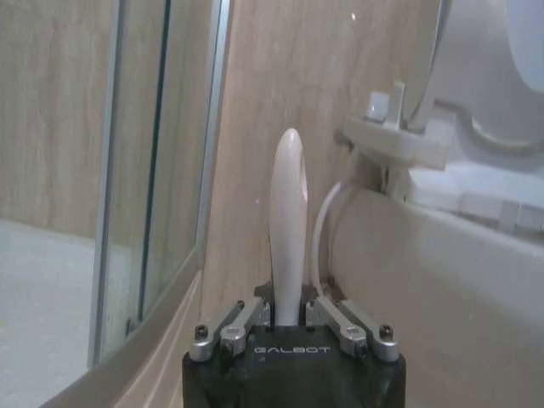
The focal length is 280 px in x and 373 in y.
**is the point at (359, 160) nearer to camera compared to the point at (239, 233)
Yes or no?**
Yes

**Is the camera closer to the point at (90, 162) than to the point at (185, 274)? Yes or no?**
No

**Are the camera and the point at (219, 290) less than 40 cm apart? Yes or no?**
No

